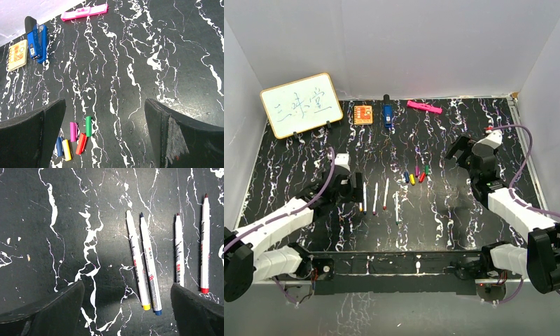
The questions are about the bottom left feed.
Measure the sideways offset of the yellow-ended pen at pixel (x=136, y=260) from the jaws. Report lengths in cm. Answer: Right by 1.2cm.
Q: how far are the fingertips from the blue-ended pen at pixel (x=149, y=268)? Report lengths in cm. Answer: Approx. 6.4cm.
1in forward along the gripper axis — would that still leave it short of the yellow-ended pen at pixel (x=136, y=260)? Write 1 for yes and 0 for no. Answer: 1
